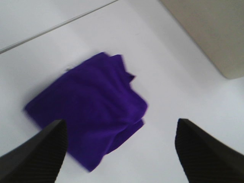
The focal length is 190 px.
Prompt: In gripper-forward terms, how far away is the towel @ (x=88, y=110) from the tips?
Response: About 164 mm along the axis.

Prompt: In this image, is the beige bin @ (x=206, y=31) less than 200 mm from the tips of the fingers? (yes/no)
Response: No

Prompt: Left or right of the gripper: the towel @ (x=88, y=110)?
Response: Going by the photo, left.

